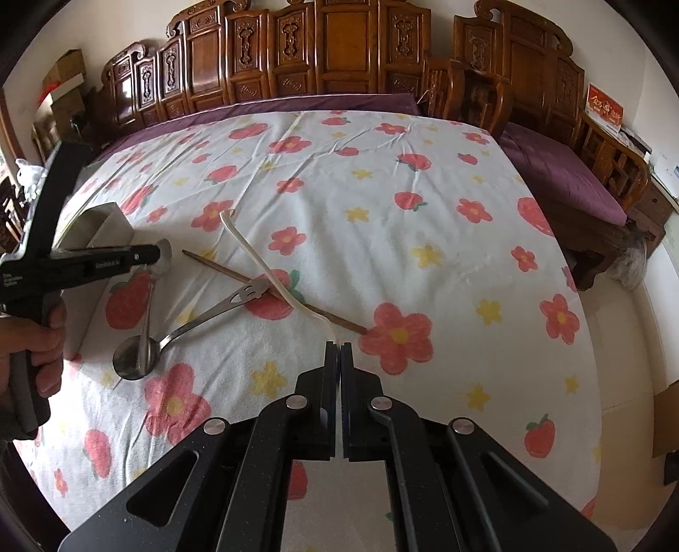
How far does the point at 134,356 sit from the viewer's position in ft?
0.57

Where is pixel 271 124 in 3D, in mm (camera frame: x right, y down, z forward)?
(-132, -323, 439)

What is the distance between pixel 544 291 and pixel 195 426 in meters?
0.33

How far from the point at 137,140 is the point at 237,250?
4.518 ft

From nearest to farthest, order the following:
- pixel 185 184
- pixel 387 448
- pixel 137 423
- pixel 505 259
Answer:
1. pixel 387 448
2. pixel 137 423
3. pixel 505 259
4. pixel 185 184

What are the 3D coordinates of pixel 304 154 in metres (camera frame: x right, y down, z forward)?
(-0.049, -0.194, 0.349)

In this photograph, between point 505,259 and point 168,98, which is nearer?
point 505,259

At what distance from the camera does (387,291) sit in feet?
0.69

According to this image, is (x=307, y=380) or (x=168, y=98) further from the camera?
(x=168, y=98)

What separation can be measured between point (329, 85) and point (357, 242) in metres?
1.05

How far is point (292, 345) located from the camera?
0.617 feet

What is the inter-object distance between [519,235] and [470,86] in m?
0.64

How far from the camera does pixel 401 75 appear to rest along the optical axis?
804 mm

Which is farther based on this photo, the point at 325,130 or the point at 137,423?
the point at 325,130

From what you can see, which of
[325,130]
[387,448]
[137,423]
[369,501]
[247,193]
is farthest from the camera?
[325,130]

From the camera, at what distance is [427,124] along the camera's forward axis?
16.53 inches

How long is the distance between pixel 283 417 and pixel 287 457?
0.044 feet

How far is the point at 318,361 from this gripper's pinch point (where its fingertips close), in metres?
0.06

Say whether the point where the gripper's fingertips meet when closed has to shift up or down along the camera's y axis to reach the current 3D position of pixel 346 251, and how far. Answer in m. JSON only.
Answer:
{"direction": "up", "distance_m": 0.069}

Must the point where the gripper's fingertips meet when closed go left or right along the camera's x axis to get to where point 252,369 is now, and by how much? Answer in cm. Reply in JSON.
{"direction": "left", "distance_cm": 6.4}

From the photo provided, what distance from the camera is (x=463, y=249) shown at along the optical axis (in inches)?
9.24

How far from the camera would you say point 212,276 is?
0.748 ft

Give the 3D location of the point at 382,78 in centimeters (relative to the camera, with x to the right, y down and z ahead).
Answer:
(18.9, -87.3, 82.9)

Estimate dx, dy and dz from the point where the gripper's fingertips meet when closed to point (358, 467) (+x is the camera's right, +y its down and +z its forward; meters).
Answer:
(0.012, 0.079, 0.009)

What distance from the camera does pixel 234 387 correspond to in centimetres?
17.0

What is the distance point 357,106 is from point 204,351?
2.986 ft

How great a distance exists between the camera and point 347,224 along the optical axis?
25.7 centimetres
